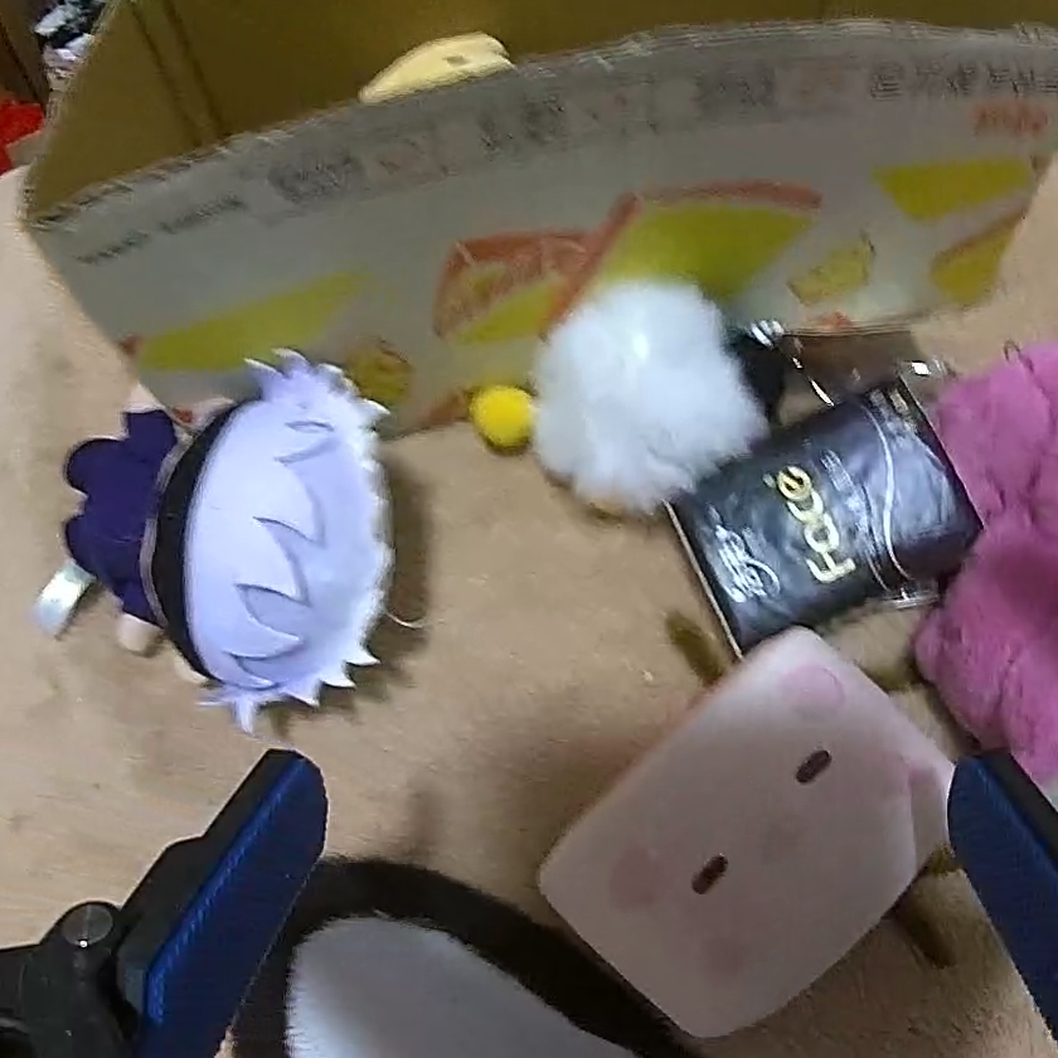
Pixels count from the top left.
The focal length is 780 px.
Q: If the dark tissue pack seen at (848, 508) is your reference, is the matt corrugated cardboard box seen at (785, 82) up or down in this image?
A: up
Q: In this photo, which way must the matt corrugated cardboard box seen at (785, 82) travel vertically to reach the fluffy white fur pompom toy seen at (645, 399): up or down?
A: down
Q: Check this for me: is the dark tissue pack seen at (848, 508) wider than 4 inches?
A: no
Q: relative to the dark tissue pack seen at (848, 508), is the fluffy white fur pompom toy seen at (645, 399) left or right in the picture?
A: left
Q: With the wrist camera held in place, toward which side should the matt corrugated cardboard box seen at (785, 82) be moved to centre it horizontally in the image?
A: left
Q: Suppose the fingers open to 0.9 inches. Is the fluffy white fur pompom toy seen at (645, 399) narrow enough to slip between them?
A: no
